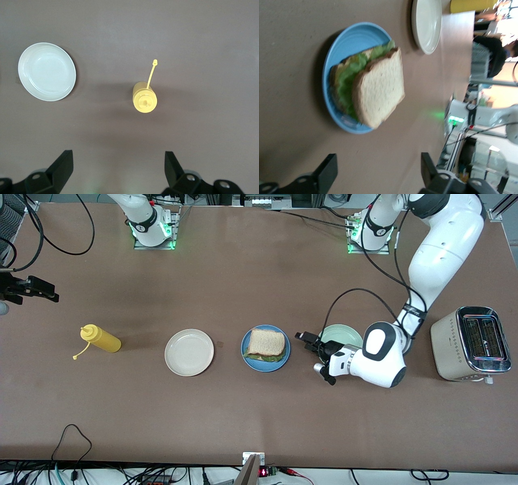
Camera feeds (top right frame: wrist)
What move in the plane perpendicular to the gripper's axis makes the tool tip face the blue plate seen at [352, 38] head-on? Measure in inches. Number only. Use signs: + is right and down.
[-2, -6]
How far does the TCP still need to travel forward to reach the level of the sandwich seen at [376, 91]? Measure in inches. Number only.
4
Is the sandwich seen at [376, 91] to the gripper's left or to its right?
left
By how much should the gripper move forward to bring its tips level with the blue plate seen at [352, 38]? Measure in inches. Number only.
5
